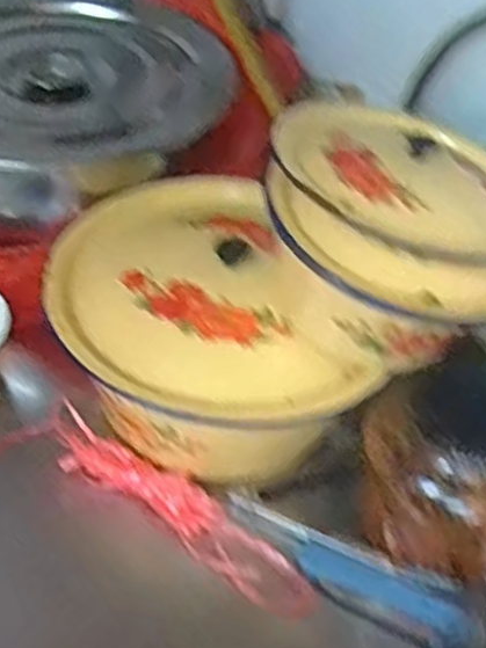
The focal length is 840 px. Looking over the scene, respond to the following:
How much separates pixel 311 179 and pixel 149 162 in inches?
8.52

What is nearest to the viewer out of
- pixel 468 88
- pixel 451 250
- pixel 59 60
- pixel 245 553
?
pixel 451 250

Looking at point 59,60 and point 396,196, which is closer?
point 396,196

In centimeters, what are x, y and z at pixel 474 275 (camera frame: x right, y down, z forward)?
(12.9, -2.8, 48.4)

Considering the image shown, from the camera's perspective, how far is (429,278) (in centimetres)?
47.5

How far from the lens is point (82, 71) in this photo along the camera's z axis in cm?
72.6

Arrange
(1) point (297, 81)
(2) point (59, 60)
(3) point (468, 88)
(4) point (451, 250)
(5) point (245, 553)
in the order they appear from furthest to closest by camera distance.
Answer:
1. (1) point (297, 81)
2. (2) point (59, 60)
3. (3) point (468, 88)
4. (5) point (245, 553)
5. (4) point (451, 250)

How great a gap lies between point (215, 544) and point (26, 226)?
30.4 cm

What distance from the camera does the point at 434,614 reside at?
54.8 centimetres

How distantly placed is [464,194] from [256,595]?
28.6cm

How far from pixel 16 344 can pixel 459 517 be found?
1.248 ft

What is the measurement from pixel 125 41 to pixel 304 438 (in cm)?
40.1

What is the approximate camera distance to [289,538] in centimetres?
58.0

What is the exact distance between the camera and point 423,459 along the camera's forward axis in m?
0.52

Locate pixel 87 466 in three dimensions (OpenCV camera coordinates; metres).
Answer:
(-0.110, 0.100, 0.588)

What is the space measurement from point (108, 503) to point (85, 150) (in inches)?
10.74

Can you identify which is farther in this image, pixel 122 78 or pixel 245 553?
pixel 122 78

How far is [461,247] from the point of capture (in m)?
0.48

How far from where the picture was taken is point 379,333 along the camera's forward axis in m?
0.49

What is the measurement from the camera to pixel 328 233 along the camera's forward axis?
18.78 inches

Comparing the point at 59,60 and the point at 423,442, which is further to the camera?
the point at 59,60

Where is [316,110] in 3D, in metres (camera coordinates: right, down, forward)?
(0.046, -0.136, 0.533)

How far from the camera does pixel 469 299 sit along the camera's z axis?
47.7 centimetres
